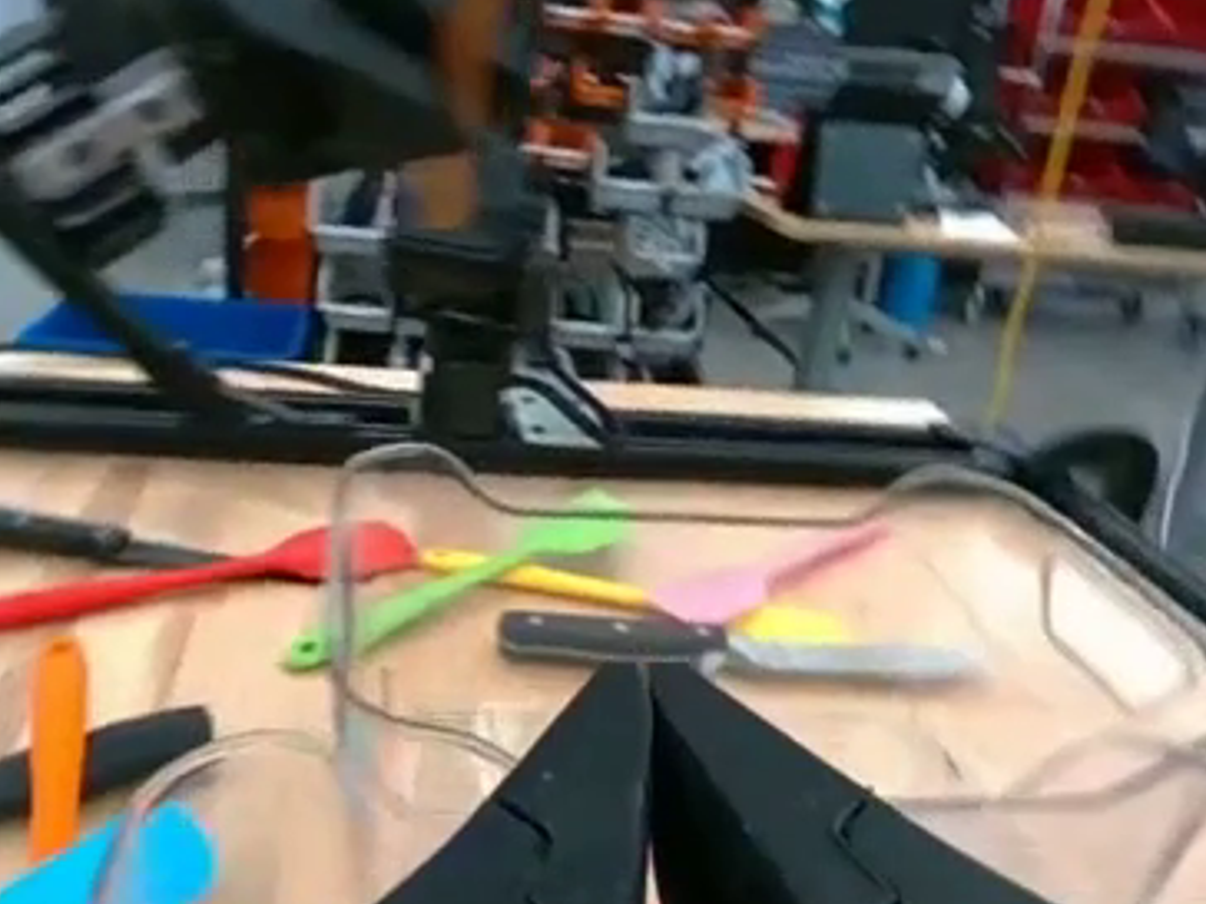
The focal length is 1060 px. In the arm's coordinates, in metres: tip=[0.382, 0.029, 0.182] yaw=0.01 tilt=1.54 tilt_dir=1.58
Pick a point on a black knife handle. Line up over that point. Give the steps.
Black knife handle: pixel (541, 634)
Going straight down, the gripper lands: below the picture
Gap right in the picture: about 0.000 m
Gap up in the picture: about 0.316 m
Picture right, in the arm's axes = (cos(yaw), sin(yaw)) = (cos(0.01), sin(0.01)) = (1.000, 0.010)
Picture up, in the arm's axes = (-sin(yaw), cos(yaw)) = (-0.010, 1.000)
Move = gap right * picture right + gap up * picture up = 0.000 * (1.000, 0.010) + 0.316 * (-0.010, 1.000) = (-0.003, 0.316) m
Goal = tip + move = (0.382, 0.029) + (-0.003, 0.316) = (0.379, 0.345) m
Distance to move = sqrt((-0.003)^2 + 0.316^2) = 0.316 m
Lined up before the move (within 0.02 m)? 0.316 >= 0.02, so no
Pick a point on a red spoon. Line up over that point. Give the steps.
Red spoon: pixel (299, 561)
Going straight down, the gripper lands: below the picture
Gap right in the picture: about -0.117 m
Gap up in the picture: about 0.370 m
Picture right, in the arm's axes = (cos(yaw), sin(yaw)) = (cos(0.01), sin(0.01)) = (1.000, 0.010)
Picture up, in the arm's axes = (-sin(yaw), cos(yaw)) = (-0.010, 1.000)
Move = gap right * picture right + gap up * picture up = -0.117 * (1.000, 0.010) + 0.370 * (-0.010, 1.000) = (-0.121, 0.369) m
Goal = tip + move = (0.382, 0.029) + (-0.121, 0.369) = (0.261, 0.398) m
Distance to move = sqrt((-0.121)^2 + 0.369^2) = 0.388 m
Lined up before the move (within 0.02 m)? 0.388 >= 0.02, so no
